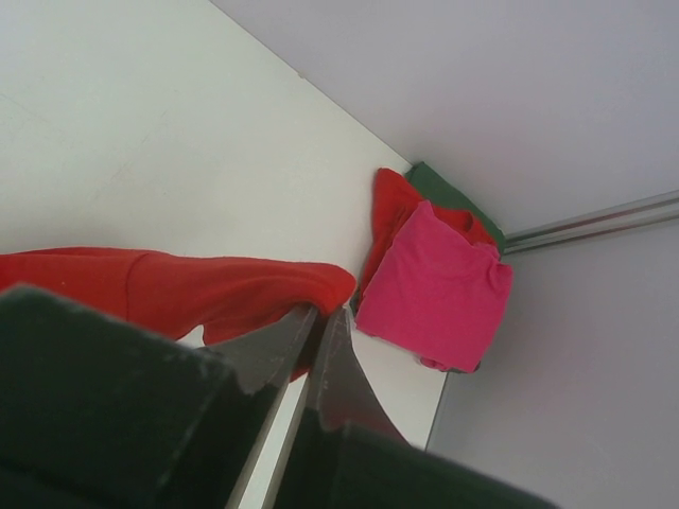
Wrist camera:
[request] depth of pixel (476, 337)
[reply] I'd say 56.0 cm.
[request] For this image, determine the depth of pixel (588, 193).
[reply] The camera is 53.4 cm from pixel (588, 193).
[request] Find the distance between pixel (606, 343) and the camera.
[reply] Maybe 49.0 cm.
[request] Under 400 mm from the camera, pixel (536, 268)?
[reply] No.
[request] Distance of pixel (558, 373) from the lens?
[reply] Around 53.6 cm.
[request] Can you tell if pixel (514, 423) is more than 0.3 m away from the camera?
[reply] Yes.
